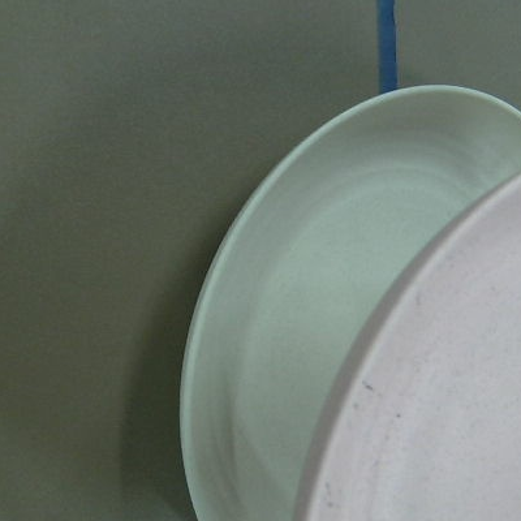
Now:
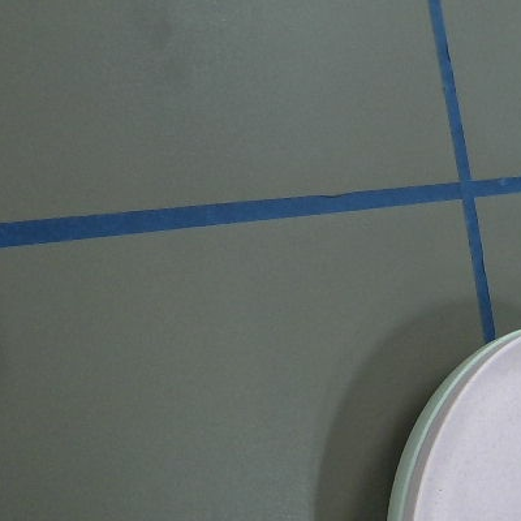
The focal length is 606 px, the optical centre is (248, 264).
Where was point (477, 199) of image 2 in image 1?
out of view
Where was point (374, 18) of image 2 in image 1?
out of view
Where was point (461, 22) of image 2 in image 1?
out of view
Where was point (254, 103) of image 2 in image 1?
out of view
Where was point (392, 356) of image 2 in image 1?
[234, 111]
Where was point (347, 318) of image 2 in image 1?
[163, 40]
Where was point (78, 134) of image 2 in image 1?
out of view
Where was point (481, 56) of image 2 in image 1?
out of view
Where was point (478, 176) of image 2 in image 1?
out of view
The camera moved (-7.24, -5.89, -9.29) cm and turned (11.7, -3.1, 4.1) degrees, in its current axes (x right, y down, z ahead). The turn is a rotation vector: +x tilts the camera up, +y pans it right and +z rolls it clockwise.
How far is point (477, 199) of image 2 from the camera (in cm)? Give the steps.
Match in image 1: out of view, so can't triangulate
Depth ≈ 35.9 cm
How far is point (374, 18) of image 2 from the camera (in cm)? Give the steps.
Match in image 1: out of view, so can't triangulate
Depth ≈ 33.6 cm
